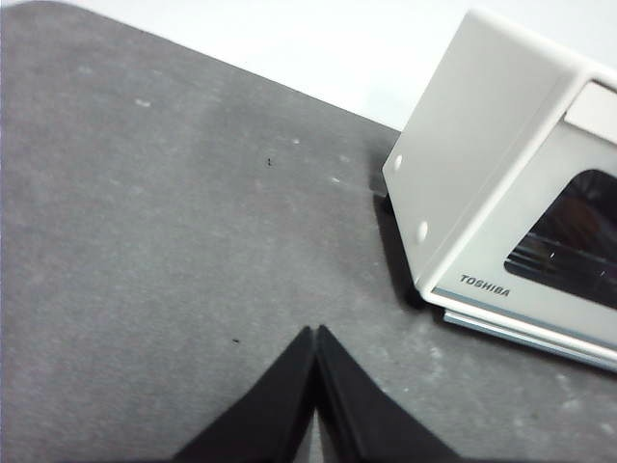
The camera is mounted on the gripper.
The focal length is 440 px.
1. Tell me the distance between the camera and the oven located at (x=511, y=192).
(A) 10.9 inches
(B) 3.9 inches
(C) 7.7 inches
(D) 5.5 inches
A
2. Tell me the distance between the camera and the point at (x=87, y=449).
(A) 7.5 inches
(B) 15.7 inches
A
3. Tell me the distance between the camera and the point at (x=203, y=86).
(A) 14.9 inches
(B) 23.0 inches
B
4. Tell me the distance between the camera and the point at (x=101, y=103).
(A) 39.2 inches
(B) 26.0 inches
(C) 17.3 inches
C
5. Tell me the distance between the camera and the point at (x=394, y=158).
(A) 11.8 inches
(B) 7.2 inches
(C) 19.2 inches
C
6. Tell me the distance between the camera and the point at (x=191, y=249).
(A) 12.5 inches
(B) 6.9 inches
A
7. I want the one farther from the camera, the point at (x=162, y=418) or the point at (x=24, y=99).
(A) the point at (x=24, y=99)
(B) the point at (x=162, y=418)
A
8. Measure the point at (x=203, y=86) to the oven located at (x=511, y=192), straight line.
(A) 26.5 inches
(B) 17.5 inches
B
